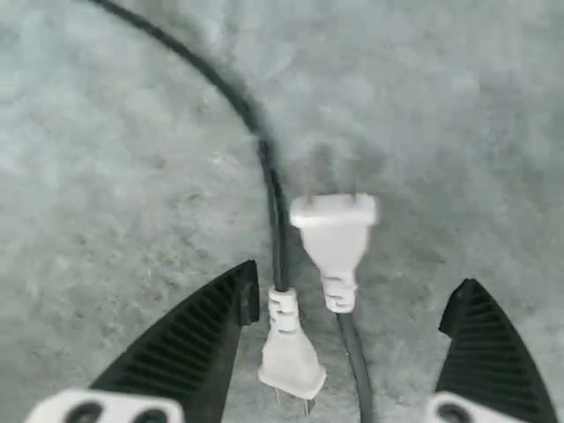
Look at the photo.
the white two-prong plug seen at (334, 231) depth	12.2 cm.
distant one of pixel (449, 252), pixel (345, 29)	Pixel (449, 252).
pixel (428, 146) depth (from camera)	11.7 cm.
pixel (260, 188) observed depth	12.7 cm.
camera depth of pixel (132, 77)	11.4 cm.
closer to camera (pixel (3, 76) vs pixel (546, 301))	Pixel (3, 76).
